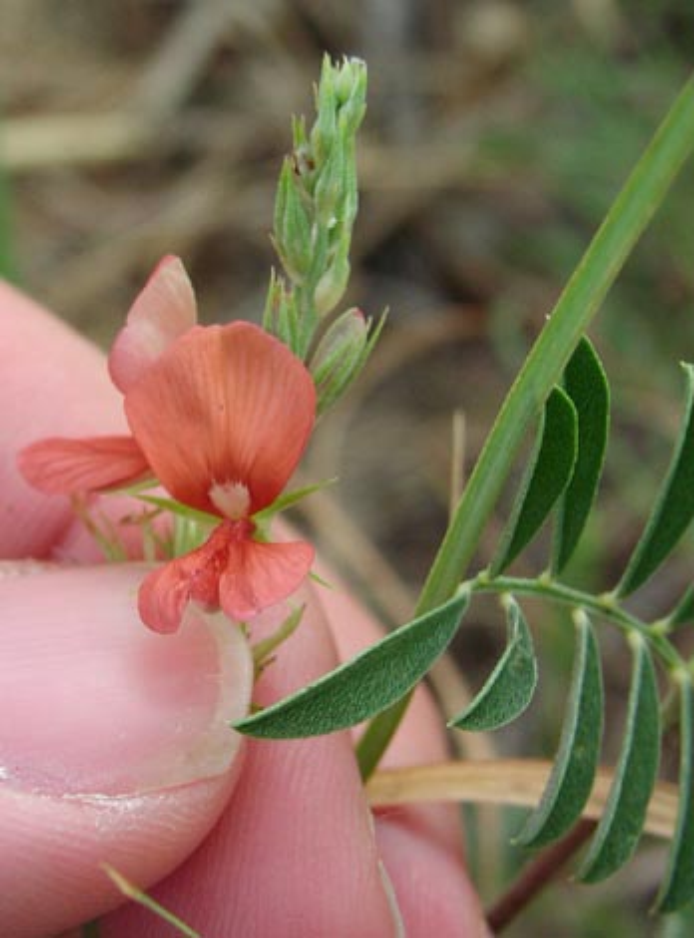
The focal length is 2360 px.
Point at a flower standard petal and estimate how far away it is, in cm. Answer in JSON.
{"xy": [224, 414], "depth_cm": 12.3}
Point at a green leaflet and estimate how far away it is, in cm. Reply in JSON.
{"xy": [629, 775], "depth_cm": 12.6}
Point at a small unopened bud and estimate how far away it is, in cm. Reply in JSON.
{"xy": [292, 226], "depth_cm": 12.0}
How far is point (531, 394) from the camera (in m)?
0.122
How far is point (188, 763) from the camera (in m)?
0.141
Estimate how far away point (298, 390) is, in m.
0.120
